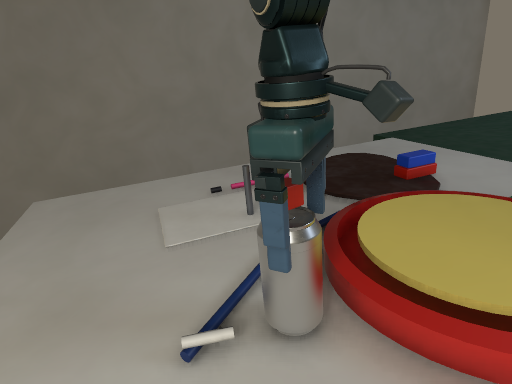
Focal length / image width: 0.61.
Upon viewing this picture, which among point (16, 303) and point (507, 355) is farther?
point (16, 303)

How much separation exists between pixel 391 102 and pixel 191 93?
2463mm

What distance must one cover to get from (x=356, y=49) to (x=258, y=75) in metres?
0.97

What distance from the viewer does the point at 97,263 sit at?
0.60 metres

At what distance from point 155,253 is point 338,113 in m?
2.72

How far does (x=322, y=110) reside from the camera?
0.887ft

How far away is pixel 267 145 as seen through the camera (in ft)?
0.85

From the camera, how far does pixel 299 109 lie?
0.26 meters

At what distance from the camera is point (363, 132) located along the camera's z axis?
3.17m

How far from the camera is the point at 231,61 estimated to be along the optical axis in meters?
2.54

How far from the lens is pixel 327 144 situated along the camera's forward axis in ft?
1.05

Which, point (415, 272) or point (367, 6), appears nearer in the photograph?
point (415, 272)

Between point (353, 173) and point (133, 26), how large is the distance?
2.07 m

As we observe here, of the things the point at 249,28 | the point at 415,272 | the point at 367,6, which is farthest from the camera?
the point at 367,6

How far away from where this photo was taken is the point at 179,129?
8.393 feet

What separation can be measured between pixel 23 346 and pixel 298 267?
378mm

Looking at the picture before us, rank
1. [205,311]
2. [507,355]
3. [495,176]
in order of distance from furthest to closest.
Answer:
[495,176]
[205,311]
[507,355]

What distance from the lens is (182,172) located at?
8.763ft

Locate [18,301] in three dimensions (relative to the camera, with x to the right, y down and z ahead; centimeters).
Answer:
(-38.0, 17.5, 51.1)

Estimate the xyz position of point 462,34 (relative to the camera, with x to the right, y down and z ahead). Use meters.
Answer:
(2.082, -1.588, 3.215)

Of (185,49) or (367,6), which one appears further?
(367,6)

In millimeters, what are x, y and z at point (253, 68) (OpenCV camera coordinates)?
(-20, -1012, 2612)

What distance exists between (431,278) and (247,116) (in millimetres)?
2459
